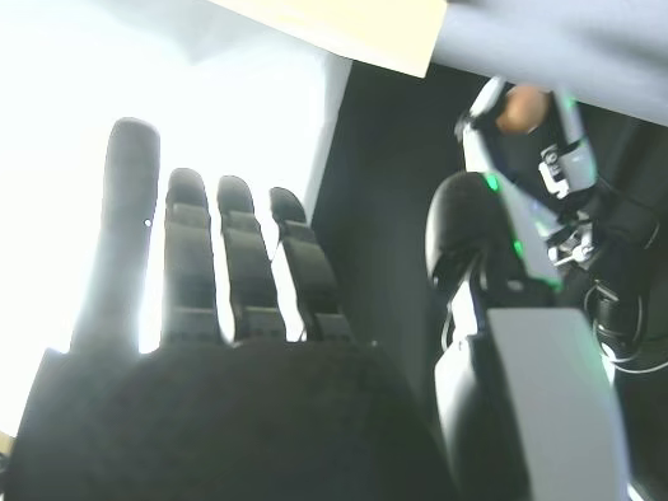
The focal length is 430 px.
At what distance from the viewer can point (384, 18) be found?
0.375 metres

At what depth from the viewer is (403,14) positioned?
15.25 inches

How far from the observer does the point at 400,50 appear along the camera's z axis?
1.295 ft

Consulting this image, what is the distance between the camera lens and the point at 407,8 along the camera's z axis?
0.387 meters
